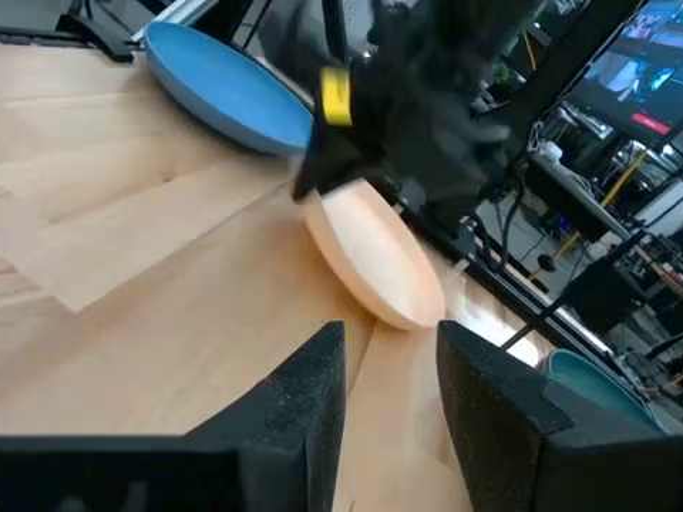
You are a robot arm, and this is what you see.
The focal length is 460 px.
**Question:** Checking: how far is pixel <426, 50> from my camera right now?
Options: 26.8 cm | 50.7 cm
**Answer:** 26.8 cm

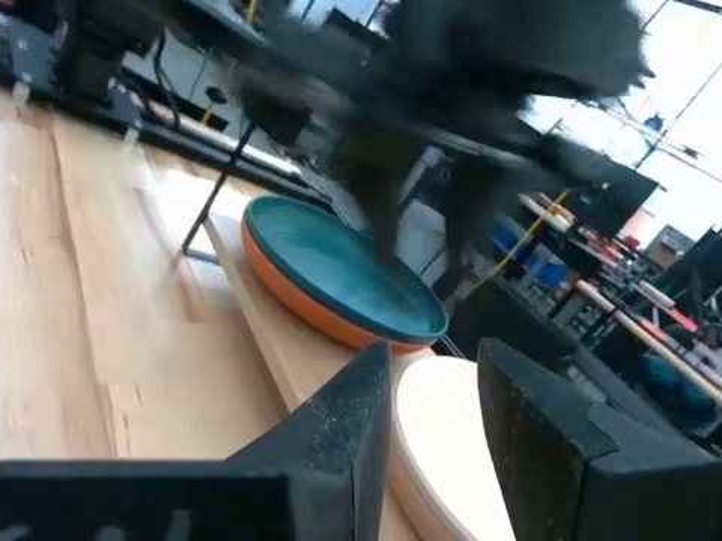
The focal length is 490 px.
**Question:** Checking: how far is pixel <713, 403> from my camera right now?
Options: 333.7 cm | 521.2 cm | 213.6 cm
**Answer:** 213.6 cm

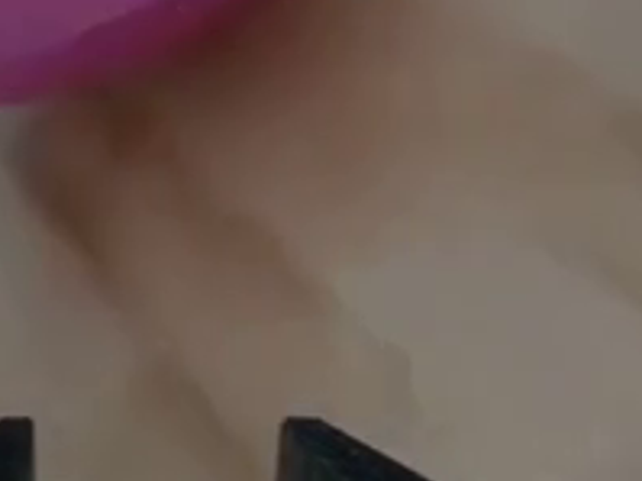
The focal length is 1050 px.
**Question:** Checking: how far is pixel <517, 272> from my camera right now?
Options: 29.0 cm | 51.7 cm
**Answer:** 29.0 cm

